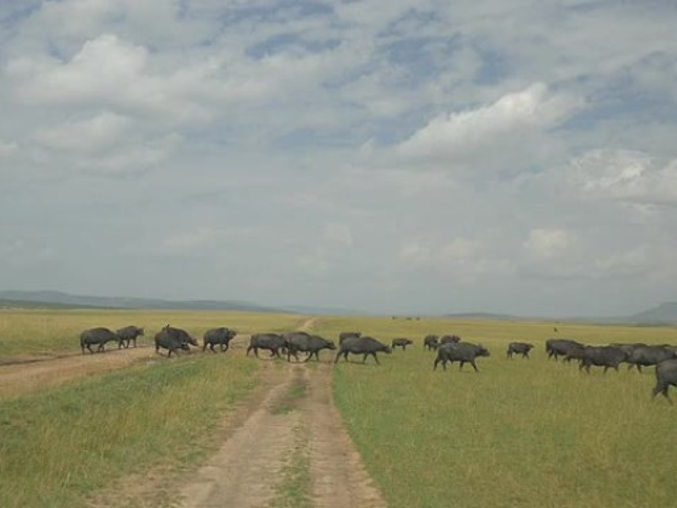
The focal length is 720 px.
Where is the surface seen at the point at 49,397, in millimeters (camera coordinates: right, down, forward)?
(-9208, 4592, 23055)

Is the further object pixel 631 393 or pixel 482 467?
pixel 631 393

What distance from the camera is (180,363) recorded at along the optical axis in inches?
1493

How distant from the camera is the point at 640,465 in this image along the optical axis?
1547 cm

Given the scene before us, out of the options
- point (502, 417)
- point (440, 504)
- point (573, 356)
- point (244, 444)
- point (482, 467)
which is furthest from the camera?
point (573, 356)

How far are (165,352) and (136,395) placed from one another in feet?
87.7

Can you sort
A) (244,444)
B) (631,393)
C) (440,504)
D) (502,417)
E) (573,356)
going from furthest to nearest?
(573,356) > (631,393) > (502,417) > (244,444) > (440,504)

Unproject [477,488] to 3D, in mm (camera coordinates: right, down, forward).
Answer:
(2586, 4387, 13354)

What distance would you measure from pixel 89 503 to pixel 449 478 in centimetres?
664

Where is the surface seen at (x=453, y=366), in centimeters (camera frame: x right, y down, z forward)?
(678, 663, 4226)

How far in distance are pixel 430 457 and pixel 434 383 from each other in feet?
49.2

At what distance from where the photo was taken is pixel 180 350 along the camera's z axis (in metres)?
50.9

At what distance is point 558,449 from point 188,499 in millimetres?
9136

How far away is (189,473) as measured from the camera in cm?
1427

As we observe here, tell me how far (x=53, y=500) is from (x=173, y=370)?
70.0 feet

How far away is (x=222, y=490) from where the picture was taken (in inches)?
512

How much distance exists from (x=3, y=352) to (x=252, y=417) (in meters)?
26.2

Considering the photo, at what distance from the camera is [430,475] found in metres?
14.2

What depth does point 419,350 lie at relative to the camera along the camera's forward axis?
190ft

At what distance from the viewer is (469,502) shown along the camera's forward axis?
12500 mm

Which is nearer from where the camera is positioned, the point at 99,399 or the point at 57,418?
the point at 57,418

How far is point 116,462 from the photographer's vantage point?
14784mm

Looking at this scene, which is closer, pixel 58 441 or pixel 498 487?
pixel 498 487
